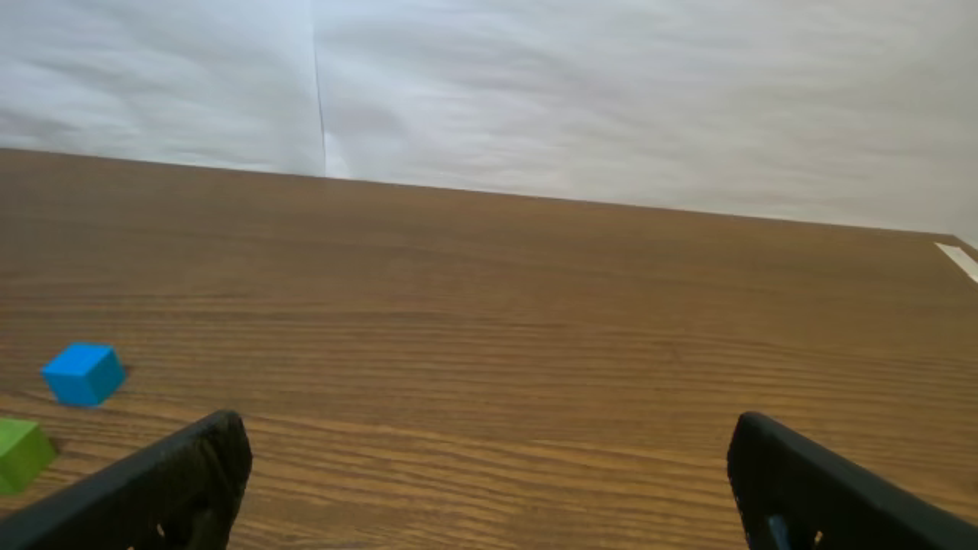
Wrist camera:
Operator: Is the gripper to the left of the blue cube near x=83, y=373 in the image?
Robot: no
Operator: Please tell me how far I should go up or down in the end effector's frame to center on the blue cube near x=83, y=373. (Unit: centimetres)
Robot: down by 11.5 cm
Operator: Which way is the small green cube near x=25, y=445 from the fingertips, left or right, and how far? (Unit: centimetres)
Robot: left by 23.9 cm
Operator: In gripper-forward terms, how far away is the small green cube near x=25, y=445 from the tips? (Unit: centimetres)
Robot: 10.7 cm
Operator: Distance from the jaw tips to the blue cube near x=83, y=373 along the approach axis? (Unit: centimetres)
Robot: 15.6 cm
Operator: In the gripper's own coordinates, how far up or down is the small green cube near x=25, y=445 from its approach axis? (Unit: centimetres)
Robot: down by 12.1 cm
